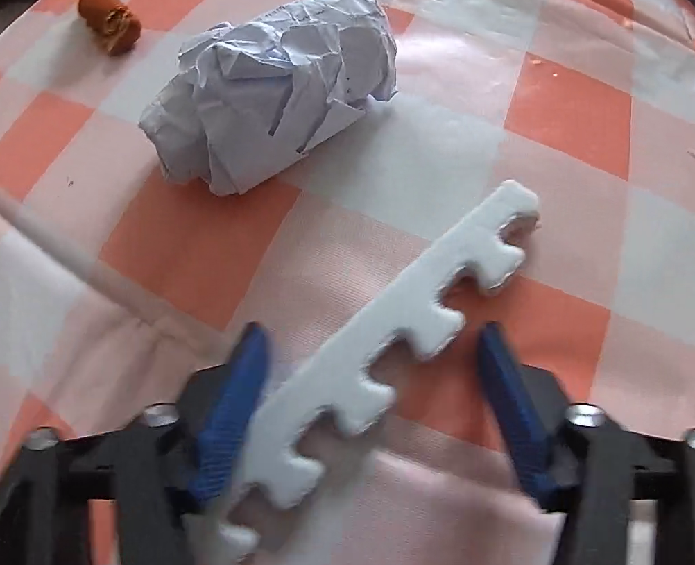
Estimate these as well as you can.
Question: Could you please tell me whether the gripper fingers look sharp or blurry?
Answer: The gripper fingers look blurry.

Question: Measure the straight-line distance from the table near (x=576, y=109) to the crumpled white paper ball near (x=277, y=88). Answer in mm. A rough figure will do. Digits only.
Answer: 128

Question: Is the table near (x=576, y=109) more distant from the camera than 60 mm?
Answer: yes

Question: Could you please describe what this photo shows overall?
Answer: A white strip with a row of teeth along one side lies on a checked cloth in orange-red, pink and white, between two blue-tipped gripper fingers. Beyond it is a crumpled piece of white paper, and a small orange-brown object sits near the top left corner.

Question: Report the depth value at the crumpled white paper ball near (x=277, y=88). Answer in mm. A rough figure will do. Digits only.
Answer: 107

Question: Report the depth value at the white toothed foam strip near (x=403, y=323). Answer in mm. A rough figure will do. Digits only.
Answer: 116

